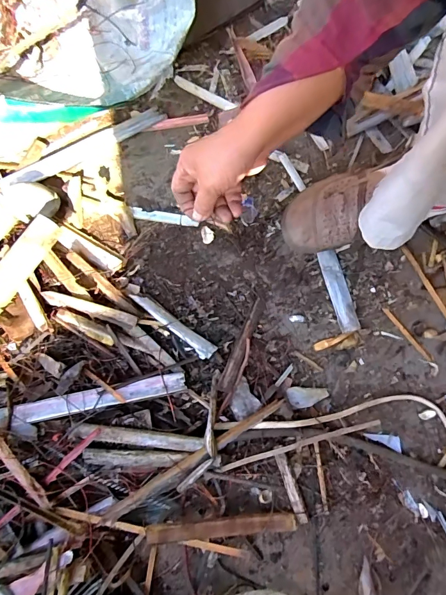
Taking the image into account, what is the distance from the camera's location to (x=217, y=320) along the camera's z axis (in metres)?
0.49

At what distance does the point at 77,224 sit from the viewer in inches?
20.39

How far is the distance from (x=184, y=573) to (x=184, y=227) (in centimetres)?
41.5

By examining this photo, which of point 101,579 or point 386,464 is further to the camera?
point 386,464

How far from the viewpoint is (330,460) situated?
447mm

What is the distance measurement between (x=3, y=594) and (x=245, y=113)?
1.724 ft

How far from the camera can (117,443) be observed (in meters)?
0.43

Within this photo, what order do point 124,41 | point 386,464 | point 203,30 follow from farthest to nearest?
point 203,30
point 124,41
point 386,464

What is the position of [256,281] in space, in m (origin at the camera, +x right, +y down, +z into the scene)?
(0.044, -0.022, 0.507)

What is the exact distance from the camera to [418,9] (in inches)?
10.79

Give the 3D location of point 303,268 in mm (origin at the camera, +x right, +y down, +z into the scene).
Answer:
(108, -38, 511)

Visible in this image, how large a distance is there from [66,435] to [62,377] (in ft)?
0.21

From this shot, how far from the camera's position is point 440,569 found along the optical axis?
42.7 cm

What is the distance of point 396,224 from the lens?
0.34m

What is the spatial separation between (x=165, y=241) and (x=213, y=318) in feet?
0.41

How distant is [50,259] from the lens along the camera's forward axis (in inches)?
18.39

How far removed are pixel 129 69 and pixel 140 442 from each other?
1.472 ft

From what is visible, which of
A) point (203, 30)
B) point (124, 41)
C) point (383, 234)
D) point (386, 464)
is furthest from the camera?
point (203, 30)

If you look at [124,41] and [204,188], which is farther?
[124,41]

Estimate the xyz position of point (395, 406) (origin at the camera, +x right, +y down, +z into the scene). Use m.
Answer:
(0.212, 0.134, 0.470)

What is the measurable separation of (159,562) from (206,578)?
5.5 centimetres

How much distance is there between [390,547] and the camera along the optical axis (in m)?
0.42

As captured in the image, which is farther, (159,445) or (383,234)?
(159,445)
